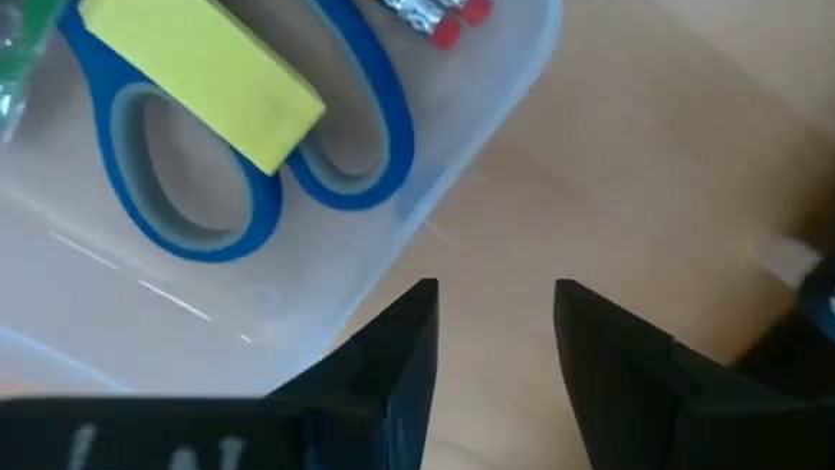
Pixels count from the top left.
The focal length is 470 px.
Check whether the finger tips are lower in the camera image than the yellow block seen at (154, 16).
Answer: yes
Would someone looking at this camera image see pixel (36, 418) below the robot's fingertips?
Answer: yes
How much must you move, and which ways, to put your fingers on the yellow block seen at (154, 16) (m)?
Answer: left: 0.071 m, then up: 0.061 m, then forward: 0.006 m
